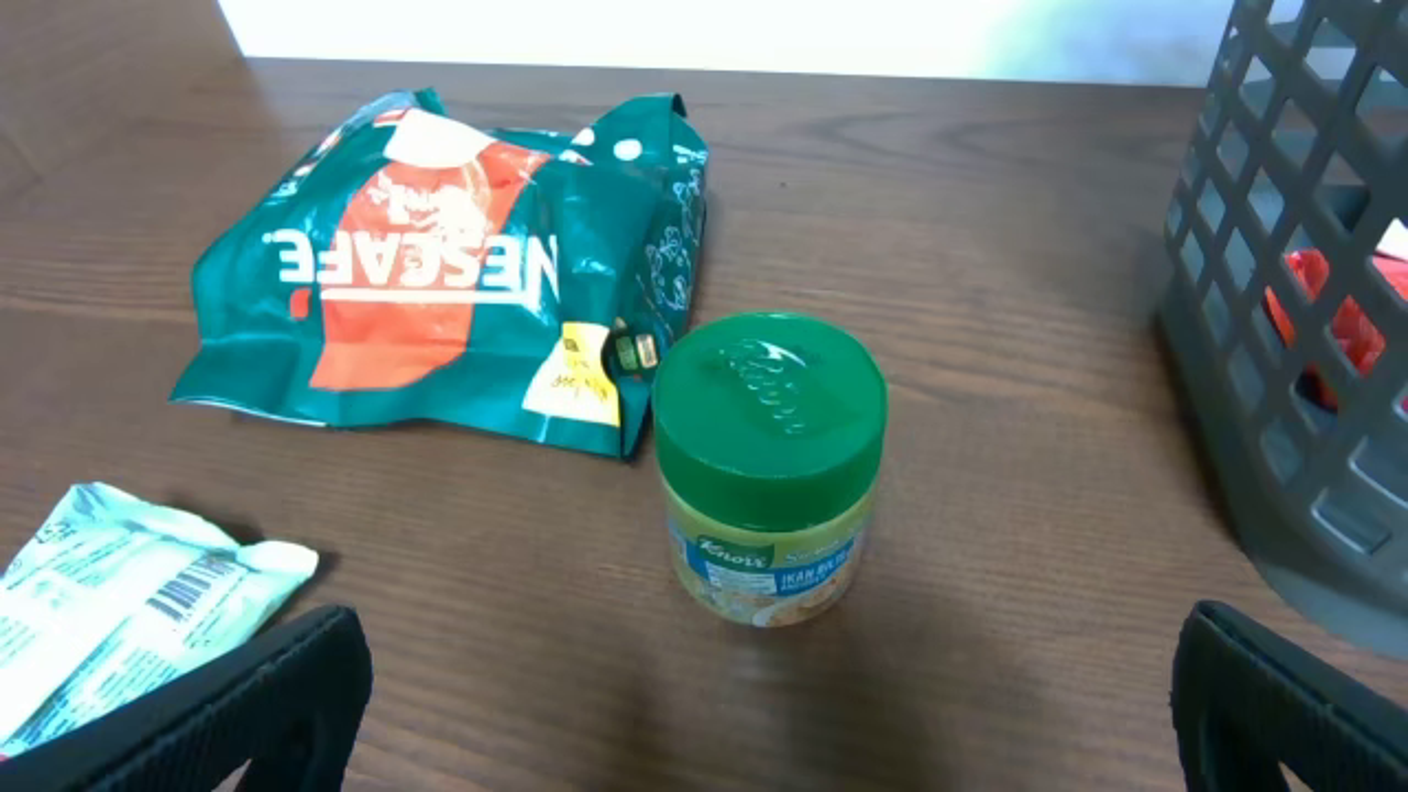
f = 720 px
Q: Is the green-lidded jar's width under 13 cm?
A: Yes.
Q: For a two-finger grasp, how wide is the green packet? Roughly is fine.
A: Around 12 cm.
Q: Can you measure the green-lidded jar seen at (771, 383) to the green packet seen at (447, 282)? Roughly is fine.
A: Around 16 cm.
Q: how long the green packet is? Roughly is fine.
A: Around 20 cm.
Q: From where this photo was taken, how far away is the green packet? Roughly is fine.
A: Around 29 cm.
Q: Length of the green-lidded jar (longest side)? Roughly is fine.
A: Around 10 cm.
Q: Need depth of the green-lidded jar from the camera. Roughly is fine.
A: Around 20 cm.
